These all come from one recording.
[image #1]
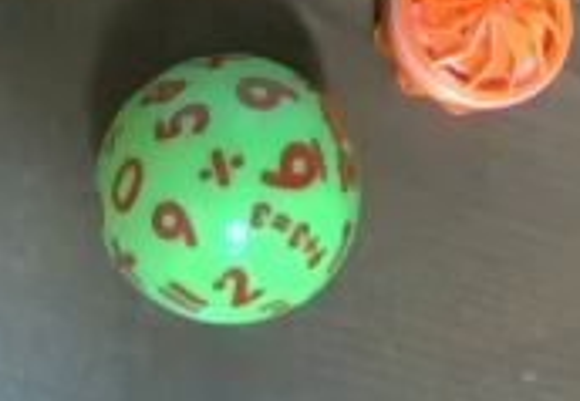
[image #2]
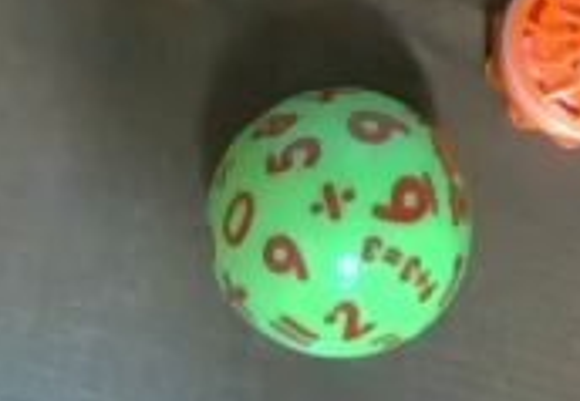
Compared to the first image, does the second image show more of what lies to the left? Yes.
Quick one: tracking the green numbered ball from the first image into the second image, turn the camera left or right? Right.
